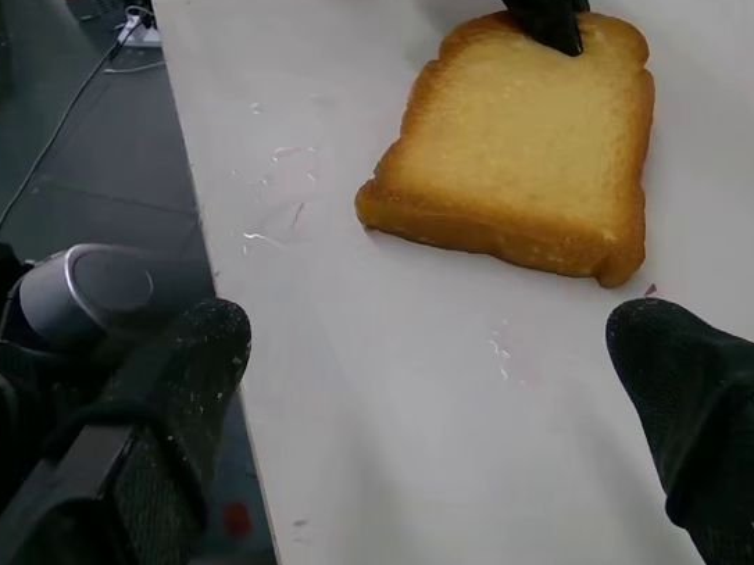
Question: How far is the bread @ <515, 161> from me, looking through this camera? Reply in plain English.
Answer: Seen from the camera, the bread @ <515, 161> lies at a depth of 22.8 centimetres.

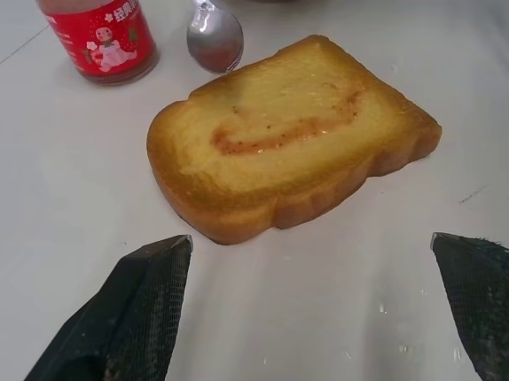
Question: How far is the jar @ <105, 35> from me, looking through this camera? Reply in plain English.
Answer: Seen from the camera, the jar @ <105, 35> lies at a depth of 21.4 centimetres.

